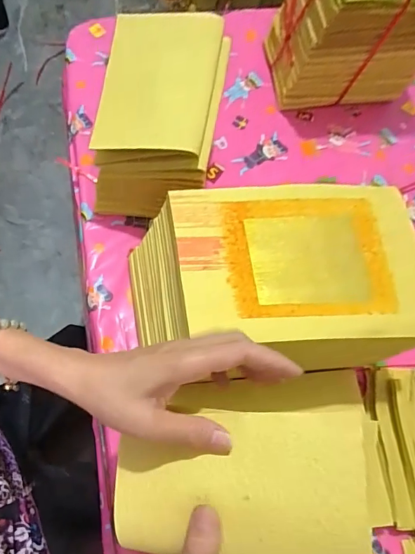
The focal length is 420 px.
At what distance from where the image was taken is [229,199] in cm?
44.4

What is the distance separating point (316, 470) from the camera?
0.840 feet

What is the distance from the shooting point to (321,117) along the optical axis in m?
0.680

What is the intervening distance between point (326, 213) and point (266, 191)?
0.059 meters

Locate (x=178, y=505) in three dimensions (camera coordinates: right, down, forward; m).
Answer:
(-0.020, 0.163, 0.271)

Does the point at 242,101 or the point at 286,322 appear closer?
the point at 286,322

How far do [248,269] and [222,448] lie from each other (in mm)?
182

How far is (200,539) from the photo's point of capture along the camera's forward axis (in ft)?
0.797

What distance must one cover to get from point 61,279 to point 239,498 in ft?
3.626

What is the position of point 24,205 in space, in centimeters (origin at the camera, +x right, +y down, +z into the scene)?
(-62.1, -22.9, 137.0)

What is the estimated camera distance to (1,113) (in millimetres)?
1504

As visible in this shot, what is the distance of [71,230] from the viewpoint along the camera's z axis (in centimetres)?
134.7

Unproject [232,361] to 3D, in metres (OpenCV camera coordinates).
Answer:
(0.013, 0.060, 0.287)

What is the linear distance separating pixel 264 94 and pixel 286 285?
1.204ft

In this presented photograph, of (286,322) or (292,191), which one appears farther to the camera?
(292,191)

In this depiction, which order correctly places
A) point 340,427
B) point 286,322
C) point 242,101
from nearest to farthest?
1. point 340,427
2. point 286,322
3. point 242,101

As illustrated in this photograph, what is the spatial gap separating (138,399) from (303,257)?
227mm

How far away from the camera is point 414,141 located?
701mm

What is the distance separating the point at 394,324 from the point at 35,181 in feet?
4.225

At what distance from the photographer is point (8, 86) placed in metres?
1.565

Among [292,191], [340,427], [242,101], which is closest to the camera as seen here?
[340,427]

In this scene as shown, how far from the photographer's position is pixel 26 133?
148.0 cm
